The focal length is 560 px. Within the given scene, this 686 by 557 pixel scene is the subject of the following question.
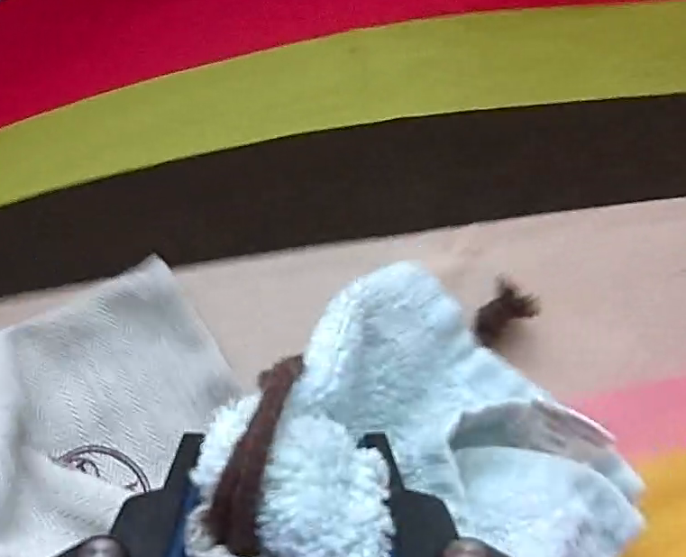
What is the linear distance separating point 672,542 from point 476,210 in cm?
11.1

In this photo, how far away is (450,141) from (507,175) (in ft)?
0.070

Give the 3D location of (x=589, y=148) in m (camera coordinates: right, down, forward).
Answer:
(0.082, -0.043, 0.167)

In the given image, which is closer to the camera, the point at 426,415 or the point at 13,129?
the point at 426,415

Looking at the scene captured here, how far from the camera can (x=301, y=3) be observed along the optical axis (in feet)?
0.666

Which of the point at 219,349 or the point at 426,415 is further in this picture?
the point at 219,349

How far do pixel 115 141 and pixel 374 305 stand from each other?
12.5cm

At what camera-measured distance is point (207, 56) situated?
202 millimetres

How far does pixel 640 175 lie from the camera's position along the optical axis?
0.531 ft

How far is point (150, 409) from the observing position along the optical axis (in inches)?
5.54

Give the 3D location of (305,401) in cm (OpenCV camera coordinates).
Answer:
(-0.7, 2.4, 10.8)

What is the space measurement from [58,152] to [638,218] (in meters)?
0.206

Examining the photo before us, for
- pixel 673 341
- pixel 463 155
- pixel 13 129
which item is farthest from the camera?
pixel 13 129

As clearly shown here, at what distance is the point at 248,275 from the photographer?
6.32 inches

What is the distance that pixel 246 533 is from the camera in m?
0.087

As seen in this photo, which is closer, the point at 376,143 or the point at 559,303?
the point at 559,303

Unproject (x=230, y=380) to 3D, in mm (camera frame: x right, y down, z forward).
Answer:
(-30, 27, 144)

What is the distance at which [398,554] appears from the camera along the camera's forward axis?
0.082m

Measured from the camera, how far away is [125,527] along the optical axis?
82 mm

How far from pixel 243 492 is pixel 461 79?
5.93 inches

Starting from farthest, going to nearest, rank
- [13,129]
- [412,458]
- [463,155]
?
[13,129]
[463,155]
[412,458]

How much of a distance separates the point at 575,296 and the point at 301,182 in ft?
0.291

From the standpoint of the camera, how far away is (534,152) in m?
0.168
